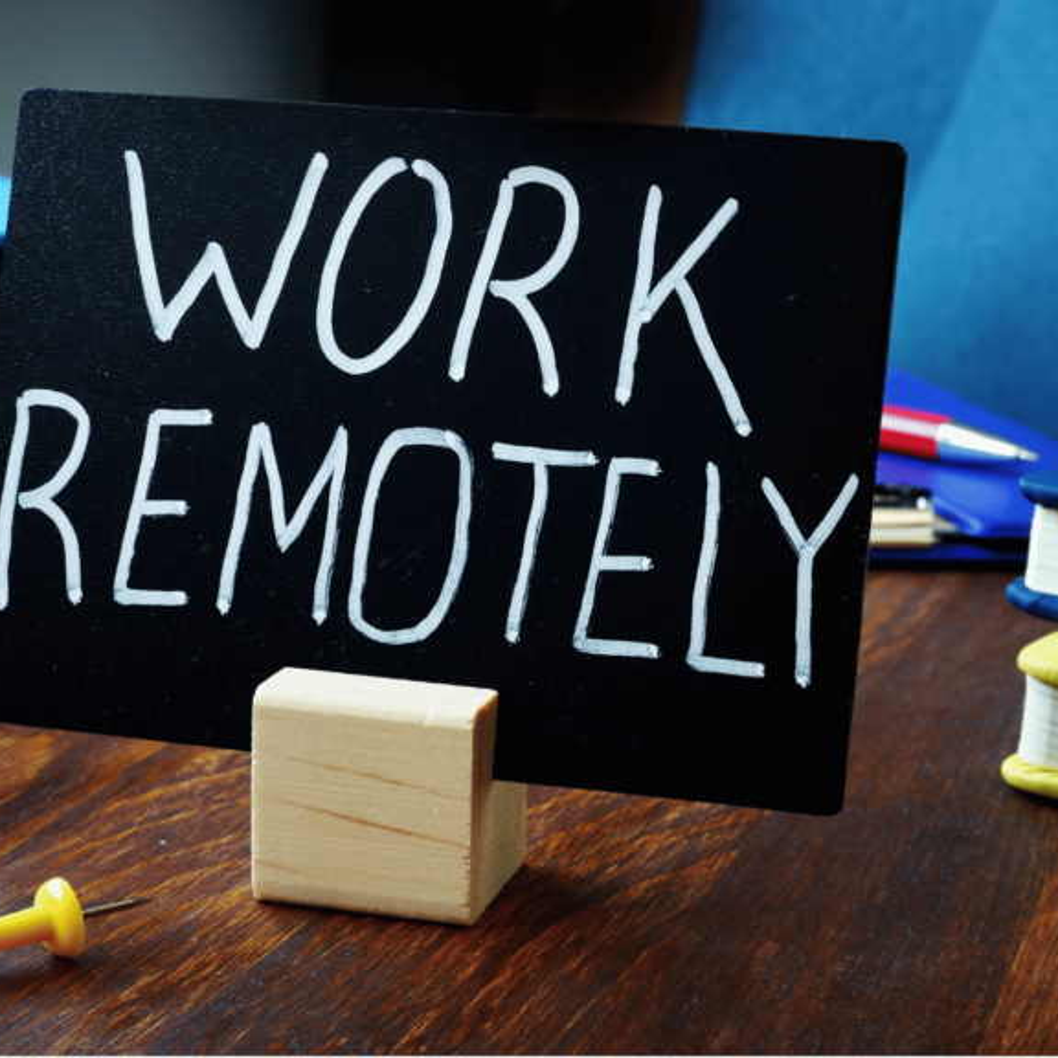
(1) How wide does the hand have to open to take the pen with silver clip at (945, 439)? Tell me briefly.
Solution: My estimate is 1.0 cm.
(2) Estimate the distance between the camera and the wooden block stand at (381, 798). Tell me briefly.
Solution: That's 21.2 cm.
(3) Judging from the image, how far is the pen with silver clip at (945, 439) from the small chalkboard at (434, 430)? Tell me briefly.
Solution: 19.6 cm or so.
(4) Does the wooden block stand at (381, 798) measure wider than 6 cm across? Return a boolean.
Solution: False
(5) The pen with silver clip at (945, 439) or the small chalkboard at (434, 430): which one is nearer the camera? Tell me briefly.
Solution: The small chalkboard, by the look of it.
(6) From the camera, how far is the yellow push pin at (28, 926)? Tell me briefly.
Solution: 19.7 cm.
